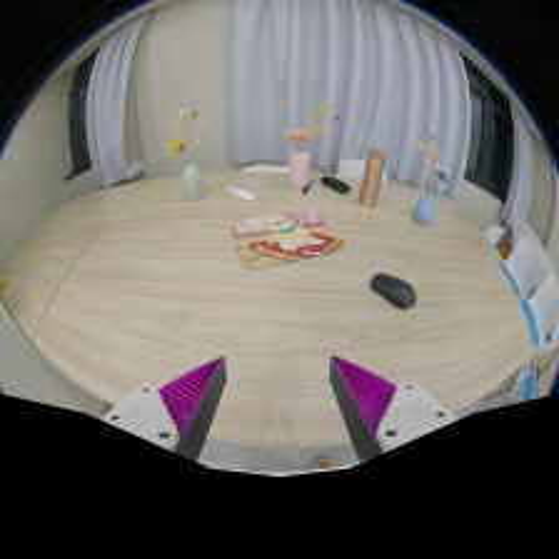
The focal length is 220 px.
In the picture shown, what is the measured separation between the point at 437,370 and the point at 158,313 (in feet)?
1.753

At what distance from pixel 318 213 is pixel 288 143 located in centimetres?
71.6

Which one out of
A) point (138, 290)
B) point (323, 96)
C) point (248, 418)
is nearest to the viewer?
point (248, 418)

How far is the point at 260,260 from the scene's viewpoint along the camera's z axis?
0.474 meters

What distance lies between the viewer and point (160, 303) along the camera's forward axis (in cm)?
38.3

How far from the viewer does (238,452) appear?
766 millimetres

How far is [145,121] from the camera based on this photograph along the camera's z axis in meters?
0.947

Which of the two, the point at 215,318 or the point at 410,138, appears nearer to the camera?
the point at 215,318

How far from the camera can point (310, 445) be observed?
0.738 feet

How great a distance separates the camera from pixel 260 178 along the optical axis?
84.5cm

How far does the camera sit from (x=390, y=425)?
6.6cm

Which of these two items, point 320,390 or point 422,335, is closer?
point 320,390

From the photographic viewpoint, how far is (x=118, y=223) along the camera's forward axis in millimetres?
608

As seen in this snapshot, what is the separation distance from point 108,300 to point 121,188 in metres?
0.891

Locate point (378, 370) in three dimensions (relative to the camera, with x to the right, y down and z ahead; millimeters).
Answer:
(158, 148, 304)

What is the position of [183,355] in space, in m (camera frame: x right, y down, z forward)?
(-0.155, 0.124, 0.312)

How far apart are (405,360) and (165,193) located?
0.954m

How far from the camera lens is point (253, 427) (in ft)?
0.796

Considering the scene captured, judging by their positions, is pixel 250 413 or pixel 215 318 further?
pixel 215 318

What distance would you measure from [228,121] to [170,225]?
92.0 centimetres

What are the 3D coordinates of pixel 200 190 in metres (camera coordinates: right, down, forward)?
(-0.274, -0.305, 0.680)

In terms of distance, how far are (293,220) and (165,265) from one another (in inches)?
14.04

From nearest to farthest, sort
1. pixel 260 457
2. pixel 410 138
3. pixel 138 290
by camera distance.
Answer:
1. pixel 138 290
2. pixel 260 457
3. pixel 410 138
